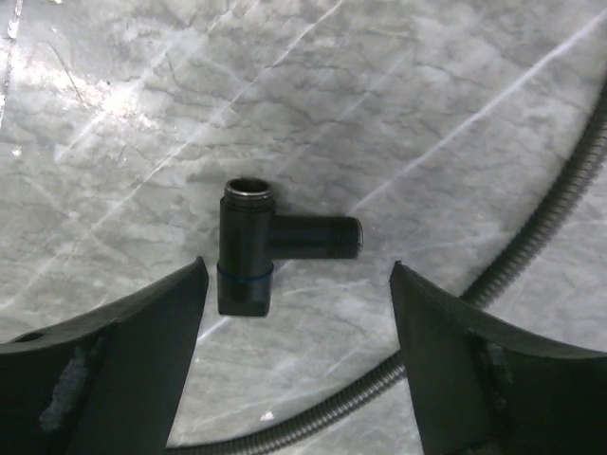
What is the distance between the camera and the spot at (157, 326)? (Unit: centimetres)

10.4

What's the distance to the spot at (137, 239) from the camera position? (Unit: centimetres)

17.2

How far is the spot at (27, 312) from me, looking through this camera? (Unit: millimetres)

182

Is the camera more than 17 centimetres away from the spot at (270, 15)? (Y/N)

N.

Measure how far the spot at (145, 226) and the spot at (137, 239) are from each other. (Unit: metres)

0.008

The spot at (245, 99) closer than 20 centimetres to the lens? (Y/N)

Y.

